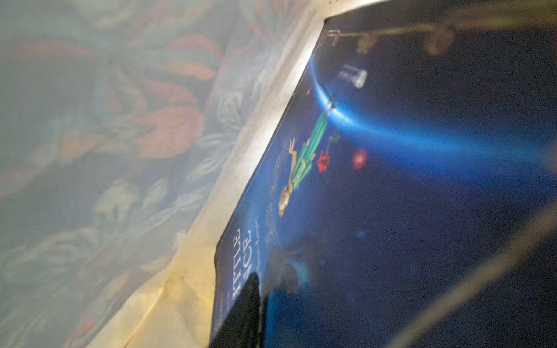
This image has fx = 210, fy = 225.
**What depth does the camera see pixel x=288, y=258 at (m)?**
0.107 m

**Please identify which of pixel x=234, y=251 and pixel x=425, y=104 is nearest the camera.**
pixel x=425, y=104

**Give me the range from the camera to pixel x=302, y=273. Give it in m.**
0.095 m

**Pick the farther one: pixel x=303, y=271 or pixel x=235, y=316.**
pixel x=303, y=271

